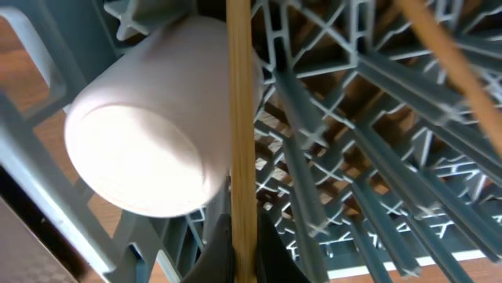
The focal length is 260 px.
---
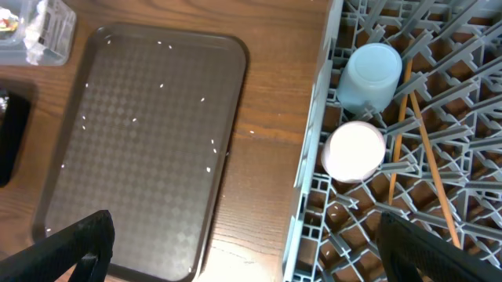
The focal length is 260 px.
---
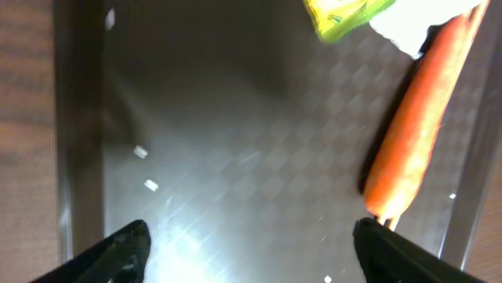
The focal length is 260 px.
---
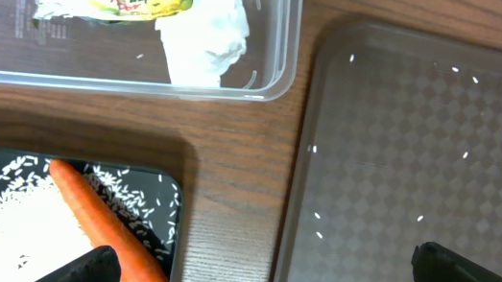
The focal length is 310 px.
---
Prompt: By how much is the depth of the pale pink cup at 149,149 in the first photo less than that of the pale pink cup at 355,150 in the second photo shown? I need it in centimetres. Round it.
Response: 19

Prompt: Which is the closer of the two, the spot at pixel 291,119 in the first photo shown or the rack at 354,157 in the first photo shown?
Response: spot at pixel 291,119 in the first photo shown

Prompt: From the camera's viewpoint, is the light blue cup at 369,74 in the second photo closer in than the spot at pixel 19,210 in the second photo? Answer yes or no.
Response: yes

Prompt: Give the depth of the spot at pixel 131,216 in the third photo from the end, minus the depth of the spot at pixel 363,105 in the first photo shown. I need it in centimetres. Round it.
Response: 22

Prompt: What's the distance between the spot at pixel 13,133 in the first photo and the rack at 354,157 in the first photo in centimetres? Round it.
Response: 21

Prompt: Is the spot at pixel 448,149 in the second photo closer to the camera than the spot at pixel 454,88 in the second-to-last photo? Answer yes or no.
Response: no

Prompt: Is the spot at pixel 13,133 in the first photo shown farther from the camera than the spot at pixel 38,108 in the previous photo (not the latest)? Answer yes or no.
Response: no

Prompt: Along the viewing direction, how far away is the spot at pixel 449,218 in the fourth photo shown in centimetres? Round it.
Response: 28

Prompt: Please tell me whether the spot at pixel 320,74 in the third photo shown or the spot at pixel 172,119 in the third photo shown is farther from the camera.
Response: spot at pixel 320,74 in the third photo shown

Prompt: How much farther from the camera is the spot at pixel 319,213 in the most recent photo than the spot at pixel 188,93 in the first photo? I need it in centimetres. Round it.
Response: 20

